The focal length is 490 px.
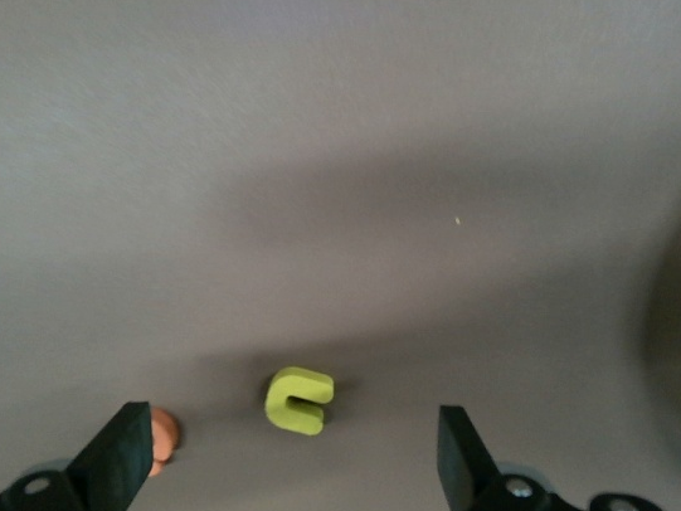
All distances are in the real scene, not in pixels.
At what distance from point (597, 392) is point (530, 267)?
0.06m

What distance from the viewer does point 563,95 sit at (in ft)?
0.58

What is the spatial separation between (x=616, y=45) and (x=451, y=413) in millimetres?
141

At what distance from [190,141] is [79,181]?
44 mm

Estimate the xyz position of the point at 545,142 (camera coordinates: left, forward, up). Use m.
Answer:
(-0.076, 0.179, 0.042)

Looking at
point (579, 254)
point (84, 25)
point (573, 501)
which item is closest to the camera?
point (84, 25)

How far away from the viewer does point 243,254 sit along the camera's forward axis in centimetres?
18.5

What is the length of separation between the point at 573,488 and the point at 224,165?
0.641ft

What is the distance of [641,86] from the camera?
176 mm

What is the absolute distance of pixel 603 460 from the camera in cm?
20.6

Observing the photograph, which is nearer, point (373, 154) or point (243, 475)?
point (373, 154)

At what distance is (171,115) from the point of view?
173 mm

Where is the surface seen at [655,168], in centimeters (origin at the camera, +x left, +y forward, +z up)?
(-11.8, 18.2, 3.3)

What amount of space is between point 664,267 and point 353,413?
134mm

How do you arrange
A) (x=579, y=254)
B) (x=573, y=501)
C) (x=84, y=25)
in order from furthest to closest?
1. (x=573, y=501)
2. (x=579, y=254)
3. (x=84, y=25)

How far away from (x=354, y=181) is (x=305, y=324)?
58 mm

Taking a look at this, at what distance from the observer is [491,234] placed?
0.609ft

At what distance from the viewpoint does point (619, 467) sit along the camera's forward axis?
0.21 m

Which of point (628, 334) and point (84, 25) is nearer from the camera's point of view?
point (84, 25)

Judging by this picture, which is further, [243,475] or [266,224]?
[243,475]

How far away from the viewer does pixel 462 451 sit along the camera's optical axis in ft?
0.40

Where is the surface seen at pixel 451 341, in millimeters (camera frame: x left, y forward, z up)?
(-44, 194, -34)

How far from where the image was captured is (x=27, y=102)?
17.1 cm
